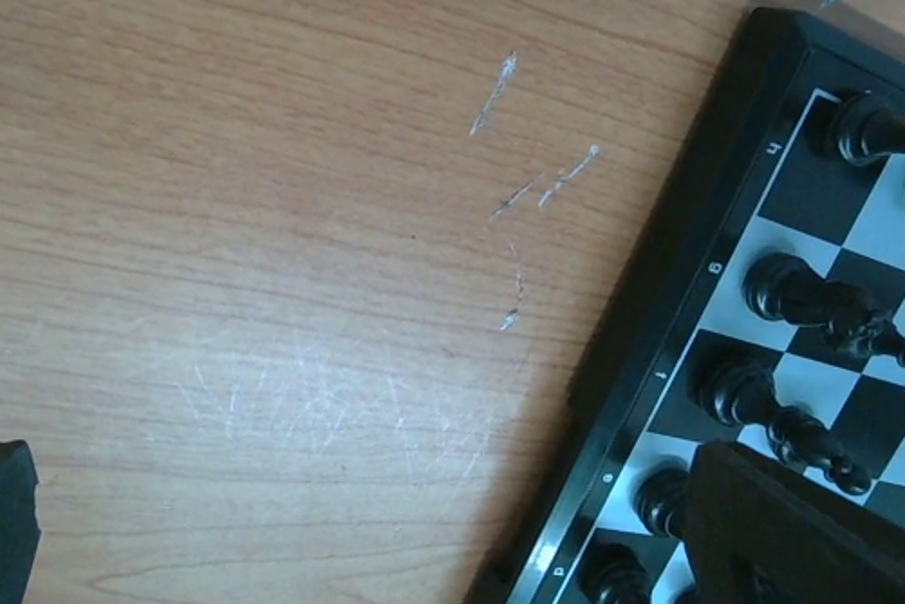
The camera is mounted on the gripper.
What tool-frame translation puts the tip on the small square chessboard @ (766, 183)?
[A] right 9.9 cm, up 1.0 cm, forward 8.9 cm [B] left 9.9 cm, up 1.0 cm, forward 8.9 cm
A
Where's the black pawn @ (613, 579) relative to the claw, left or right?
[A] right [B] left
A
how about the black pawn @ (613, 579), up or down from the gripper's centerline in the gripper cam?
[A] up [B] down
B
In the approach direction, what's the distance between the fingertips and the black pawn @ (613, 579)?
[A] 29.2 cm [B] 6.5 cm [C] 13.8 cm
B
